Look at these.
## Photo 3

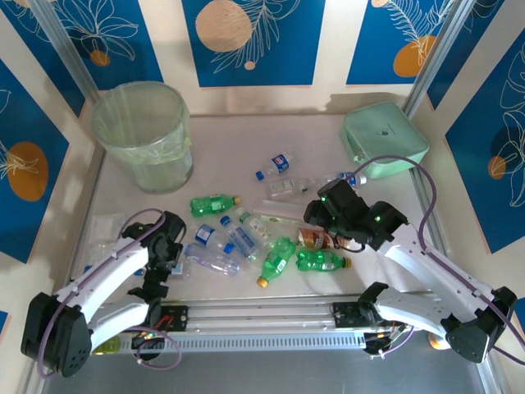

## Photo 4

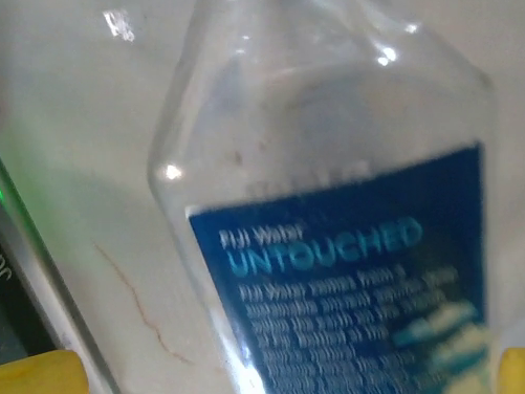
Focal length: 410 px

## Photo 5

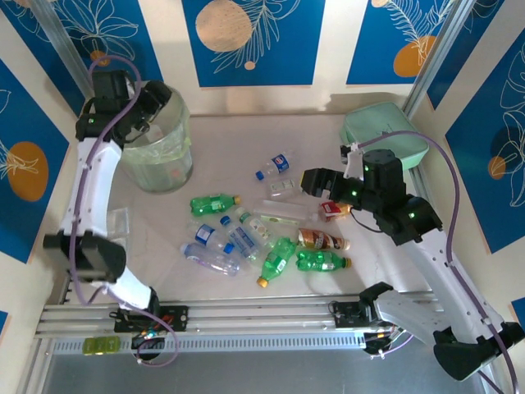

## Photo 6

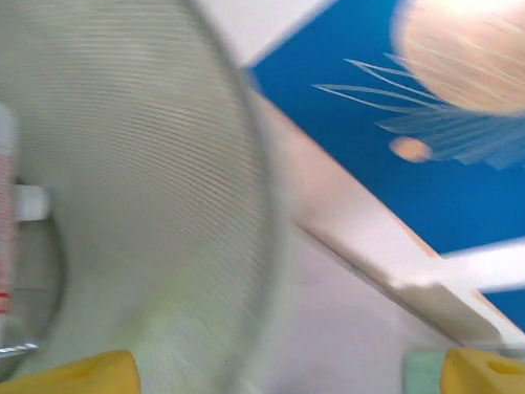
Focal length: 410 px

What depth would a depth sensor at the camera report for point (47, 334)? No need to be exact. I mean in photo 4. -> ~5 inches
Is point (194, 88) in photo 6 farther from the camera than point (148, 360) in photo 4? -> yes
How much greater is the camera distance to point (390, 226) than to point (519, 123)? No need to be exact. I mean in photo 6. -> ~8 inches
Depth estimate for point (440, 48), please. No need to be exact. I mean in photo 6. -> ~14 inches
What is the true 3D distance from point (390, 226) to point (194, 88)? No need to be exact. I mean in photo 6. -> ~18 inches
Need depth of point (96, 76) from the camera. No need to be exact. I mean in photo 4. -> ~4 inches
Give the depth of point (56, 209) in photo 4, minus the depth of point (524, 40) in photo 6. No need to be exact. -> -8 inches
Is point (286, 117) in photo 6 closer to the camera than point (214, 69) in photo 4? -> no
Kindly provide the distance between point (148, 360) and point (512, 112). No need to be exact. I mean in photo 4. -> ~5 inches
